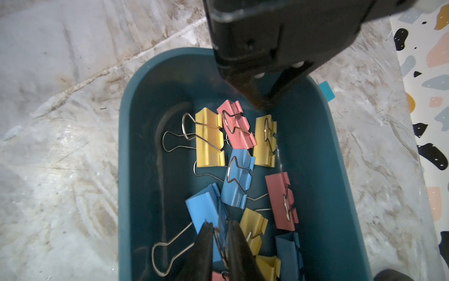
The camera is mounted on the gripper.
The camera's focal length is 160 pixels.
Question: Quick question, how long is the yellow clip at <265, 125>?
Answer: It's about 0.052 m long.

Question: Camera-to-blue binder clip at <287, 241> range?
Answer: Depth: 0.165 m.

